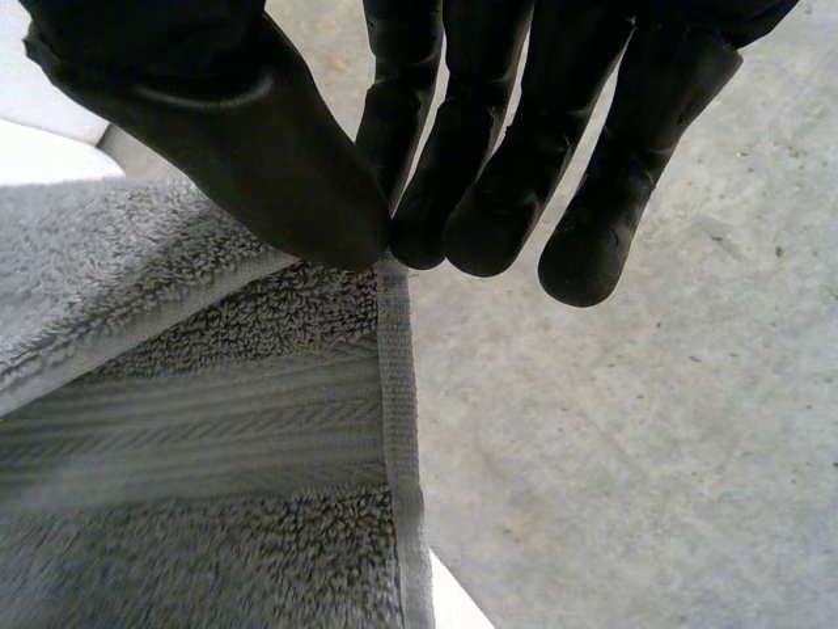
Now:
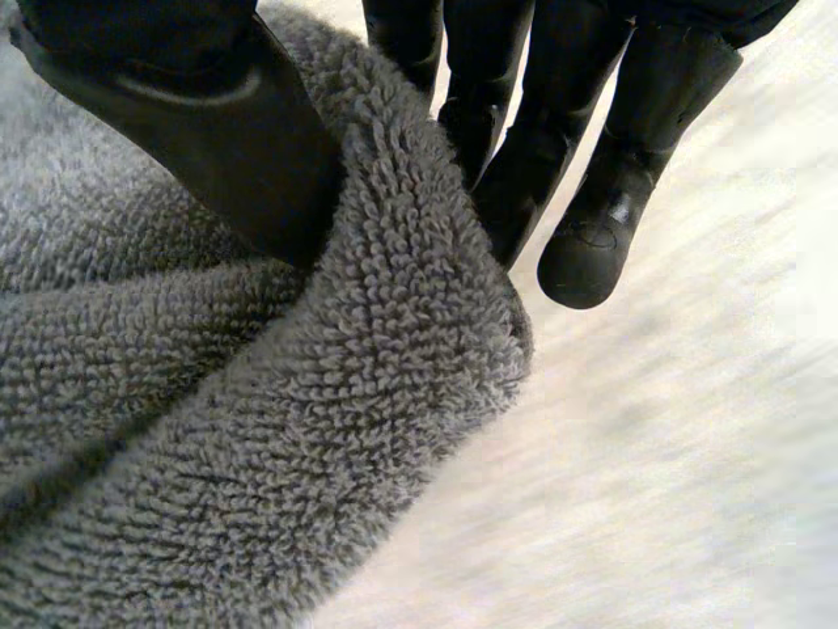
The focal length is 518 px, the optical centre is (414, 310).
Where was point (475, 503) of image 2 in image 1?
[447, 348]
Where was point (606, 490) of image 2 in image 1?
[528, 329]
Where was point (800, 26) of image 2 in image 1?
out of view
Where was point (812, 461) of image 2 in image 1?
[652, 294]
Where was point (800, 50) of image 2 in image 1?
out of view
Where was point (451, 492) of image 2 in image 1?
[430, 343]
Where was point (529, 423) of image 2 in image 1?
[476, 292]
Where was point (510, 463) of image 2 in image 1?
[466, 319]
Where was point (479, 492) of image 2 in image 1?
[449, 340]
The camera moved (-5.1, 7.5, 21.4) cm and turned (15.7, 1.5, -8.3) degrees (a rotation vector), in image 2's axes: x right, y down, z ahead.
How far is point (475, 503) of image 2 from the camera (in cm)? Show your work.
In image 1: (447, 348)
Lens distortion: small
Corrected for the turn = (447, 348) rotated by (-15.7, -1.5, 8.3) degrees = (418, 501)
Shift in x = 418 − 475 = -57 px
Pixels from centre = 418 − 414 = 4 px
Depth = (focal length × move right − pixels from centre × move ahead) / shift = (518 × (-5.1) − 4 × 21.4) / (-57) = (-2641.8 − 85.6) / (-57) = -2727.4 / (-57) = 47.8 cm
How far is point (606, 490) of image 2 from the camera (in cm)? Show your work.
In image 1: (528, 329)
Lens distortion: small
Corrected for the turn = (528, 329) rotated by (-15.7, -1.5, 8.3) degrees = (505, 492)
Shift in x = 505 − 606 = -101 px
Pixels from centre = 505 − 414 = 91 px
Depth = (focal length × move right − pixels from centre × move ahead) / shift = (518 × (-5.1) − 91 × 21.4) / (-101) = (-2641.8 − 1947.4) / (-101) = -4589.2 / (-101) = 45.4 cm
